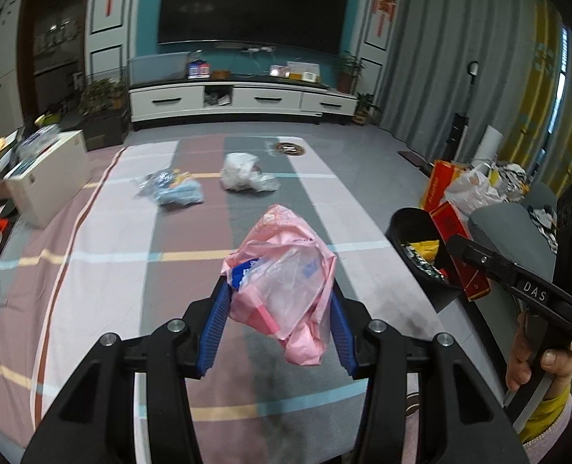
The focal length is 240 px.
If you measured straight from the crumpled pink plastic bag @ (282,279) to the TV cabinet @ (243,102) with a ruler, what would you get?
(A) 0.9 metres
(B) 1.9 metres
(B)

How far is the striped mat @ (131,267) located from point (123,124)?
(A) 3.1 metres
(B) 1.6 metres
(B)

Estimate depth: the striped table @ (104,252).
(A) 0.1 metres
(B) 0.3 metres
(B)

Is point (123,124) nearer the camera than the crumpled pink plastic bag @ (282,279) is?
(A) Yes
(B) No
(B)

